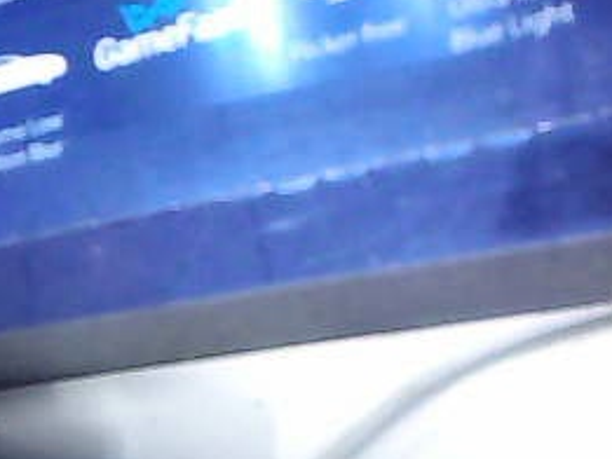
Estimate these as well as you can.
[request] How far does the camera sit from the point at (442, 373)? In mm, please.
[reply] 107 millimeters
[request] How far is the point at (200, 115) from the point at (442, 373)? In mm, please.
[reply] 35 millimeters
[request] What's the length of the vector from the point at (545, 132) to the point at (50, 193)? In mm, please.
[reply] 52 millimeters
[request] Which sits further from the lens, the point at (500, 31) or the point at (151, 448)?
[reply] the point at (151, 448)
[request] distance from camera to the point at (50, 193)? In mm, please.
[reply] 114 millimeters
